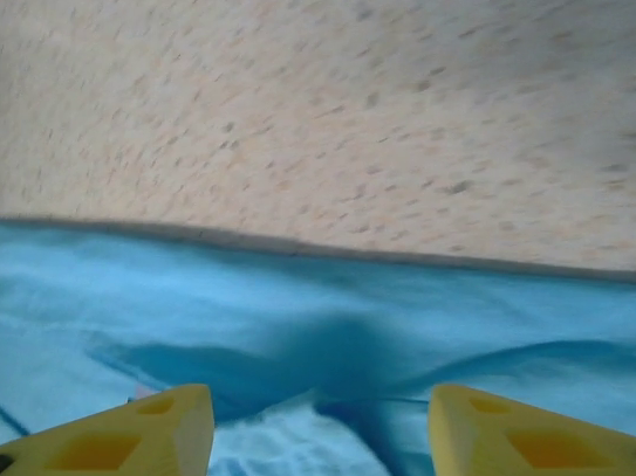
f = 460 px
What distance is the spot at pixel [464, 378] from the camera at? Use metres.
0.166 metres or so.
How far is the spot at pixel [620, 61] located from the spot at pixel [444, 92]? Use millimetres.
~51 millimetres
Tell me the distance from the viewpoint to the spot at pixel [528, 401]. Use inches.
Approximately 6.1 inches.
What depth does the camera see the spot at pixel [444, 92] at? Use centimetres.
Roughly 15.8 centimetres.
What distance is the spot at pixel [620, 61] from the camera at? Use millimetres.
I'd estimate 131 millimetres.
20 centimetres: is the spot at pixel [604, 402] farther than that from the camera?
No
